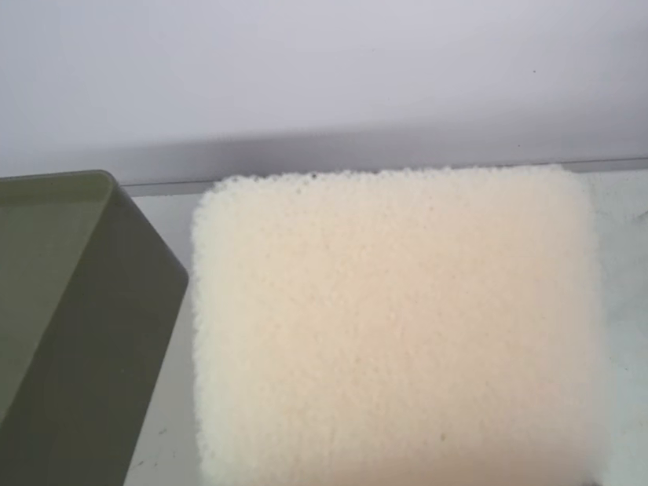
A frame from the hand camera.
Q1. I need to know: is pixel [112, 297] over 10 cm from the camera?
A1. yep

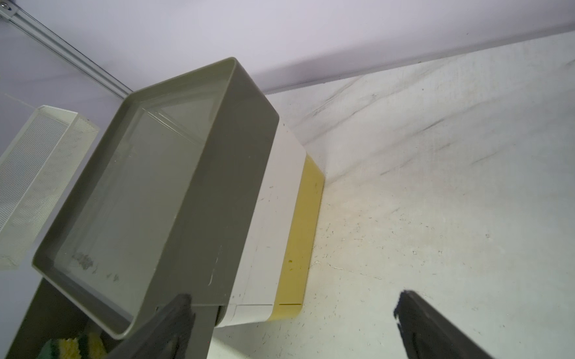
Q2. I need to know: is pixel [521, 327] over 40 cm from the camera?
A2. nope

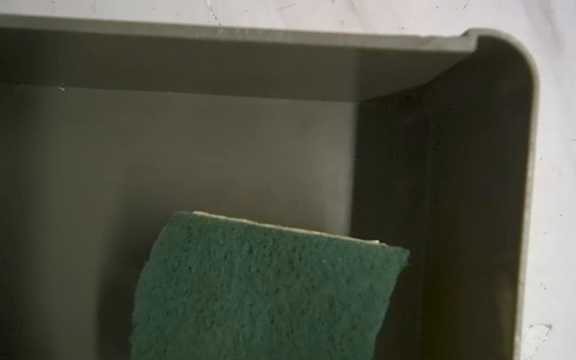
Q3. I need to know: is pixel [381, 62] over 4 cm from the camera?
A3. yep

